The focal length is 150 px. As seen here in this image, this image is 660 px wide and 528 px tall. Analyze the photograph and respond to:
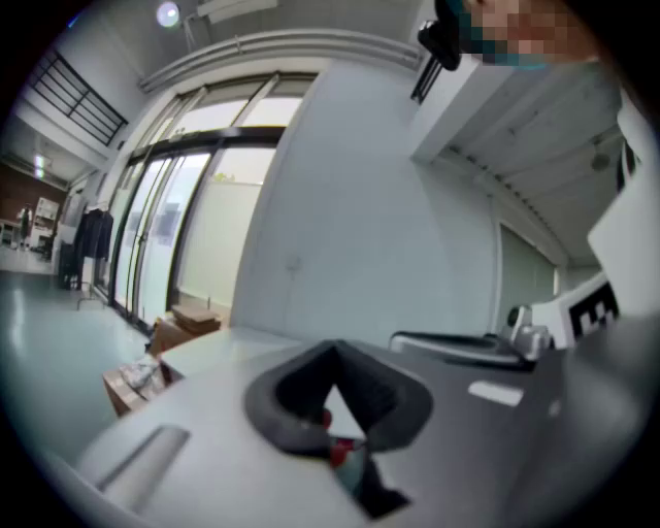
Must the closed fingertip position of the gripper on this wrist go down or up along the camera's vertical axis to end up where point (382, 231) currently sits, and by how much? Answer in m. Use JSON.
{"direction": "up", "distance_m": 0.286}

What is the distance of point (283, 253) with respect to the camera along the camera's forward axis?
101.9 cm

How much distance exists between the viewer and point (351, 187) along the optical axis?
3.620ft

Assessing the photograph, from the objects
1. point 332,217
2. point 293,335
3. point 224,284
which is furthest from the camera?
point 224,284

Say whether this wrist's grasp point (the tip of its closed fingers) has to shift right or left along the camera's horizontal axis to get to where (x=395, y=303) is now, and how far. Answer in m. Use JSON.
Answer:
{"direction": "right", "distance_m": 0.442}

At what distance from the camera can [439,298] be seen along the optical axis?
41.30 inches

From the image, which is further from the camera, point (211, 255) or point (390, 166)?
point (211, 255)

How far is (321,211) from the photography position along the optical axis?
106.6 cm

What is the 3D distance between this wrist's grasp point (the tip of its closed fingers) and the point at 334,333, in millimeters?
954

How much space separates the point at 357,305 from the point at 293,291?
43.3 cm

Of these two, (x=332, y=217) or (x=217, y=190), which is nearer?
(x=332, y=217)

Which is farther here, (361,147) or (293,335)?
(361,147)

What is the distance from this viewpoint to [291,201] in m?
1.06

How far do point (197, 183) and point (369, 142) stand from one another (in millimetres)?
1839

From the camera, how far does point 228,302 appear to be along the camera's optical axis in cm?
128.8

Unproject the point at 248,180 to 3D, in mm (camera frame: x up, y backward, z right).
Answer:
(885, -1431, -884)

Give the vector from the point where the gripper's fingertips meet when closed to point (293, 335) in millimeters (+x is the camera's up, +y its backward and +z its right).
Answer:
(-422, -847, -256)

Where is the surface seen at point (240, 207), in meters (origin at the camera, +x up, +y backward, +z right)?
(0.560, -1.378, -0.899)

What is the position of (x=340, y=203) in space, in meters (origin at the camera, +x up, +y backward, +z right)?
(0.436, -1.082, 0.072)

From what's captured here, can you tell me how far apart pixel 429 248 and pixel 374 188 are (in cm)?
63.2

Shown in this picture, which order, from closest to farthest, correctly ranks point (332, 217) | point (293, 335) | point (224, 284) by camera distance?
1. point (293, 335)
2. point (332, 217)
3. point (224, 284)

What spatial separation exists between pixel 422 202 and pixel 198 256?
2.15 metres

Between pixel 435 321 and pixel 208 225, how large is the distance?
7.380 feet

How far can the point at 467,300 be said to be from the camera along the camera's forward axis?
1.06m

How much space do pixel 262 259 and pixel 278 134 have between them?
144.3cm

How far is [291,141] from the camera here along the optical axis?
113.0cm

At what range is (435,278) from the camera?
1.06m
